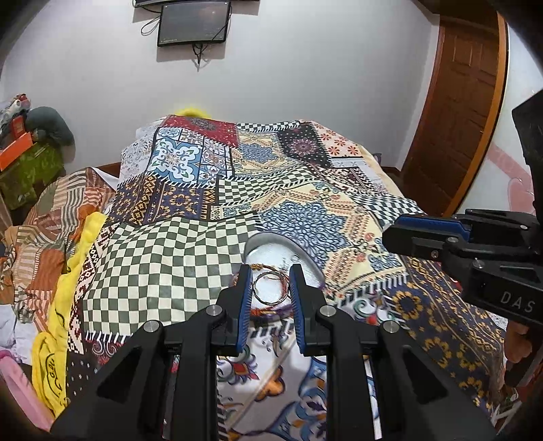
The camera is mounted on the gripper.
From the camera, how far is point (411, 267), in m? ~0.244 m
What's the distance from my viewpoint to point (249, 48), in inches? ~37.5 in
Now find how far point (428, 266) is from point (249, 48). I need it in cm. ~137.1 cm
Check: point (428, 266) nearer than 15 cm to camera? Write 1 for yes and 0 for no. 0
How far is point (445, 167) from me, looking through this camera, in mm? ~1319 mm
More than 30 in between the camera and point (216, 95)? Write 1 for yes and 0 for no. 1
